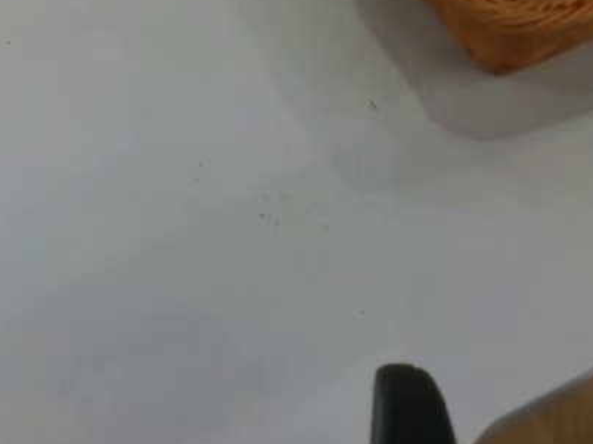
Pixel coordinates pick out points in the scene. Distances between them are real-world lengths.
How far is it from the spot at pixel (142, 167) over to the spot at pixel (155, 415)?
0.141 m
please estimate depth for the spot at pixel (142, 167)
0.496 m
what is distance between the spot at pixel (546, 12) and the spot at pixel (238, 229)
0.183 m
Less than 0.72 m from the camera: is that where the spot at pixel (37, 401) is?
yes
